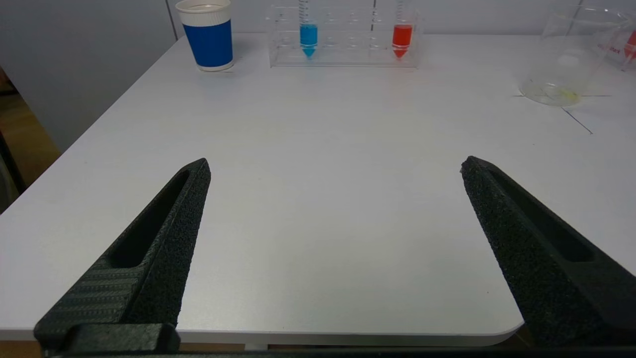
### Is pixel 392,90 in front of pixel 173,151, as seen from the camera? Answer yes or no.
No.

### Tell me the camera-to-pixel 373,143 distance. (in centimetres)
35.8

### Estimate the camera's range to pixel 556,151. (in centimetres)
34.7

